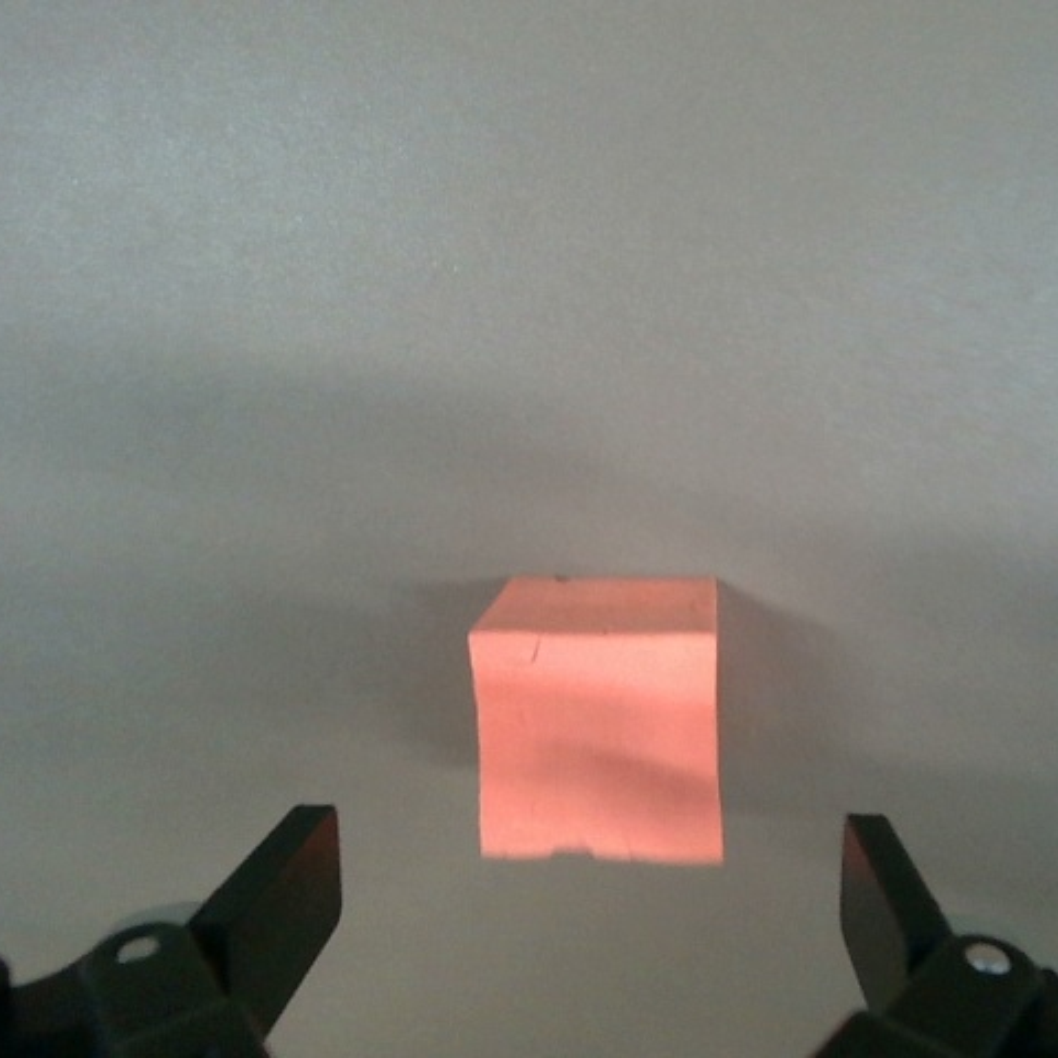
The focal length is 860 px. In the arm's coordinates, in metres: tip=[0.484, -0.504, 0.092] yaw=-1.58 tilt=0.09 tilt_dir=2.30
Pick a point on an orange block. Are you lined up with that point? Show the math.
Orange block: at (591, 671)
Going straight down, the gripper lands at: (615, 766)
Error right in the image ~ -0.005 m
Error up in the image ~ 0.024 m
Image right, in the arm's axes = (cos(yaw), sin(yaw)) = (cos(-1.58), sin(-1.58)) = (-0.009, -1.000)
Image up, in the arm's axes = (-sin(yaw), cos(yaw)) = (1.000, -0.009)
Move = error right * image right + error up * image up = -0.005 * (-0.009, -1.000) + 0.024 * (1.000, -0.009) = (0.024, 0.005) m
Target = tip + move = (0.484, -0.504) + (0.024, 0.005) = (0.508, -0.499) m
Length of the move = sqrt(0.024**2 + 0.005**2) = 0.025 m
Lined up (within 0.02 m)? 0.025 >= 0.02, so no
